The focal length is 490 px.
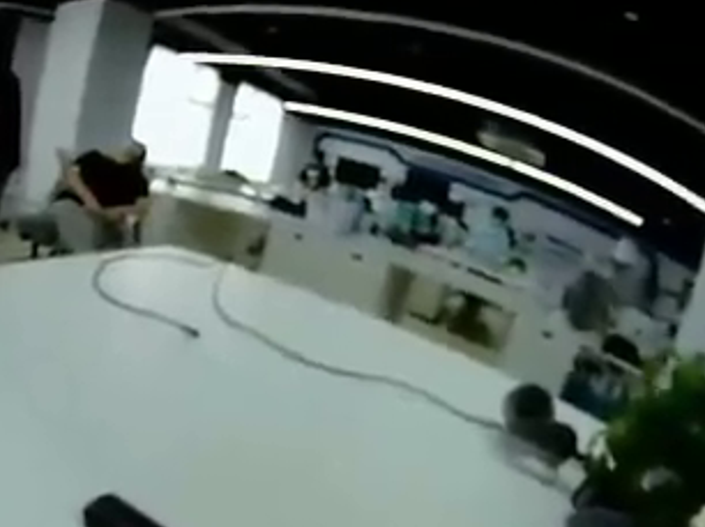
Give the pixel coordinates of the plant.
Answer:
(703, 466)

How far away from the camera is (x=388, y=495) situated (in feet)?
1.521

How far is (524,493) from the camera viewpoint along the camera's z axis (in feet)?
1.859

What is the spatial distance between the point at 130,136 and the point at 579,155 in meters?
4.832

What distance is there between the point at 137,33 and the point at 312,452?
13.422ft

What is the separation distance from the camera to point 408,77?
477.1 centimetres

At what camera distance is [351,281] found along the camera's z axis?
2.825 m

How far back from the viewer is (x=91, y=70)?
322.7cm

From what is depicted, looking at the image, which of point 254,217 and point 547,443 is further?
point 254,217

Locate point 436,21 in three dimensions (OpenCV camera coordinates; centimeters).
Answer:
(73.1, -181.3, 330.2)

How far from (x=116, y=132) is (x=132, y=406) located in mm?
3848

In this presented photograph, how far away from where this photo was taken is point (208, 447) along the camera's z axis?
1.454 ft

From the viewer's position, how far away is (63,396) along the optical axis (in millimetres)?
436

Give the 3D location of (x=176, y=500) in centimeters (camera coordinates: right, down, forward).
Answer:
(-14.1, 19.5, 34.7)

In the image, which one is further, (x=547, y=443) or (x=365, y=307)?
(x=365, y=307)

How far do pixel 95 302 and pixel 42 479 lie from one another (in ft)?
1.600

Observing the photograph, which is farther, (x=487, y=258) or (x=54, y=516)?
(x=487, y=258)

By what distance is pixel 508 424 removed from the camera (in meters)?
0.700
